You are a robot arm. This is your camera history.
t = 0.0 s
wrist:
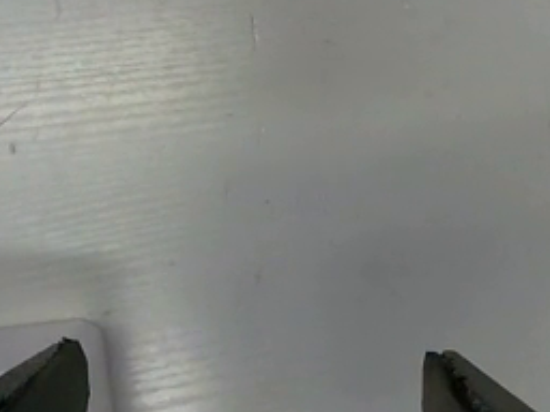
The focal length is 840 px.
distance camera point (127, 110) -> 354 mm
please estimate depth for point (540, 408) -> 379 mm
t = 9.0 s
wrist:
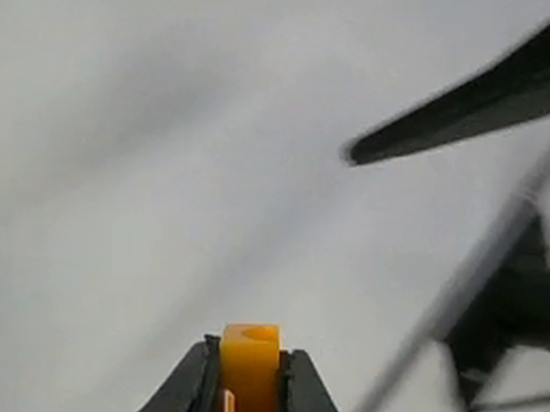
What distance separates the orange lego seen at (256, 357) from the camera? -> 135 mm
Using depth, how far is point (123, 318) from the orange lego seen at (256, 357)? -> 257 mm
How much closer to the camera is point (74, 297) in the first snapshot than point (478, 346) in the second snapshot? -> 315 mm
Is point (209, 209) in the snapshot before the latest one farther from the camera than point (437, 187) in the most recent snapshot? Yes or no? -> no
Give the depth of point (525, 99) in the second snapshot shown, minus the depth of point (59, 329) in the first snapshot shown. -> -144 mm
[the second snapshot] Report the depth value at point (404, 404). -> 589 mm
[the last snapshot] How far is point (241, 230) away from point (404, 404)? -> 220 mm
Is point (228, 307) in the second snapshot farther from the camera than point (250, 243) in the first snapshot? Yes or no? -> yes
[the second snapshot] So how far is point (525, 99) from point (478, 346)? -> 502 mm
